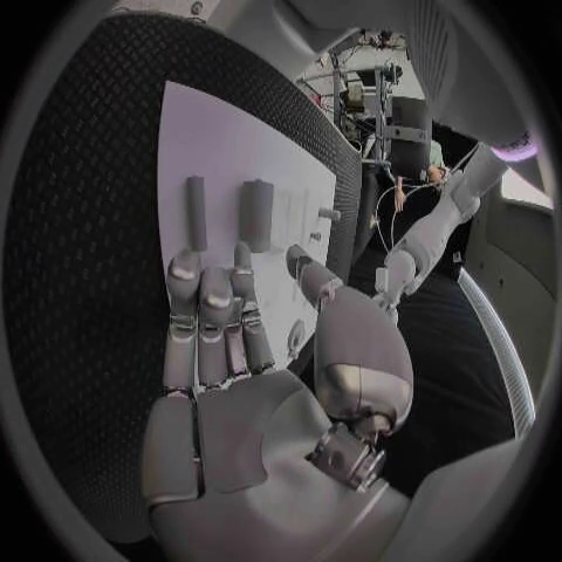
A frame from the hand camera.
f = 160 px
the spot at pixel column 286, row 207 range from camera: 8.8 inches
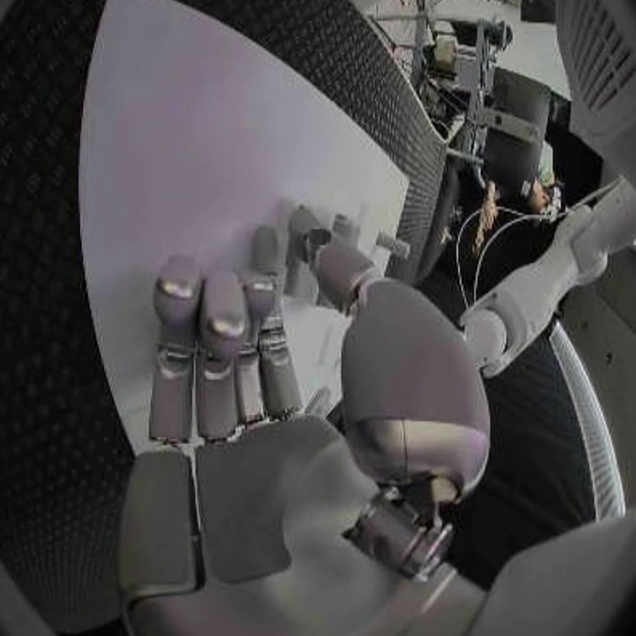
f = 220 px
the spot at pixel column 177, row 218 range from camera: 3.3 inches
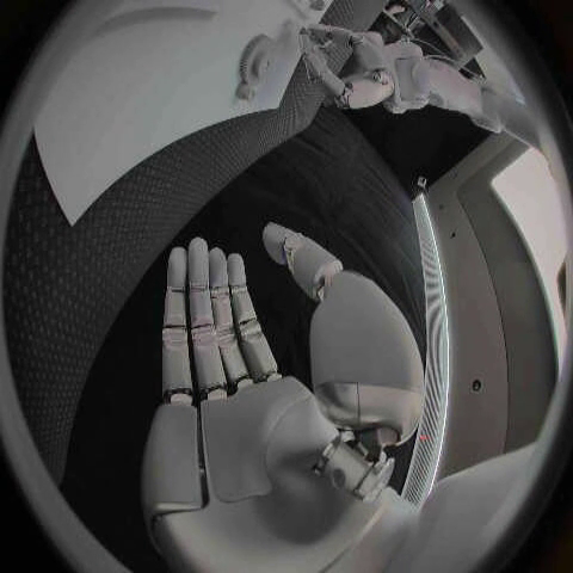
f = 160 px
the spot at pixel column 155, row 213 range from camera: 6.7 inches
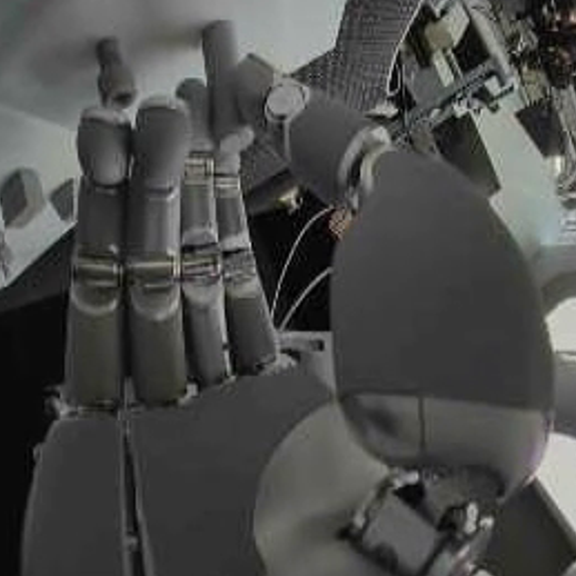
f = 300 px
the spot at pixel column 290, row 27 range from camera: 5.7 inches
